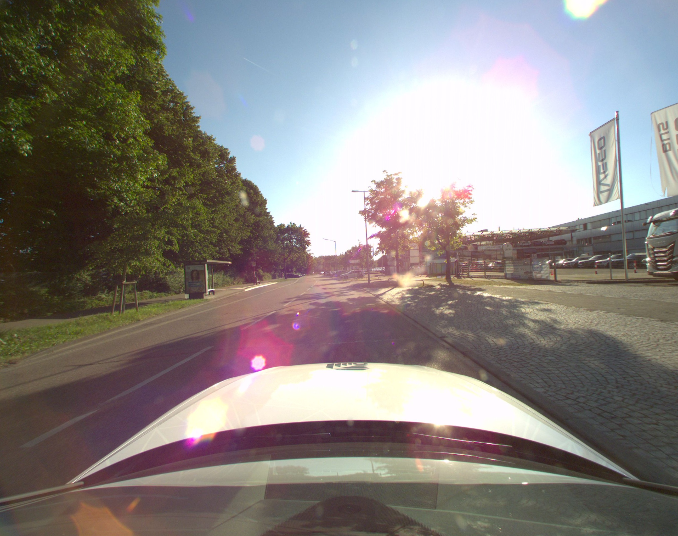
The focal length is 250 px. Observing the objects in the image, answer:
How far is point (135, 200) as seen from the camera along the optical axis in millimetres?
9816

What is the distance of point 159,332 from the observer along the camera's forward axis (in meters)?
7.47

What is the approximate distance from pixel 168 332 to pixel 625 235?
69.9ft

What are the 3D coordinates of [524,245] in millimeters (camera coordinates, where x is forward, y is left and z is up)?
(59403, -42279, 4756)

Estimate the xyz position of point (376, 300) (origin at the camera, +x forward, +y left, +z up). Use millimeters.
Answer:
(12508, -1588, -1635)

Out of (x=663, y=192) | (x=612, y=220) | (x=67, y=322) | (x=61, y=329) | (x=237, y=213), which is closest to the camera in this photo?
(x=61, y=329)

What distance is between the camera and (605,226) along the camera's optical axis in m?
59.0

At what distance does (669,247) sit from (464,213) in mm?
13909

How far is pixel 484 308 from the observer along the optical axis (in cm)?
813

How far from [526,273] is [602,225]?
63496 mm

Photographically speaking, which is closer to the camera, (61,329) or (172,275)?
(61,329)

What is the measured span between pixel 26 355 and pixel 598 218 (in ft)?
287

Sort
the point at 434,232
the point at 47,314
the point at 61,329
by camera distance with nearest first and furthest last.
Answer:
the point at 61,329, the point at 47,314, the point at 434,232

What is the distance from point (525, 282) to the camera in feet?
54.8

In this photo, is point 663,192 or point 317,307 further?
point 663,192

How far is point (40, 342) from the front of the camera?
6128 mm

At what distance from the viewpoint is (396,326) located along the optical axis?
6622 millimetres

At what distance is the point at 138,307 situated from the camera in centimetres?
1238

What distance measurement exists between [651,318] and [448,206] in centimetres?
1754

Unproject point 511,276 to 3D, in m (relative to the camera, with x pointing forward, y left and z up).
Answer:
(19.62, -12.97, -0.78)

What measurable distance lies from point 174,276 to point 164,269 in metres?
14.3

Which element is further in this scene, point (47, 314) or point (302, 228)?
point (302, 228)

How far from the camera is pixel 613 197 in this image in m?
13.9
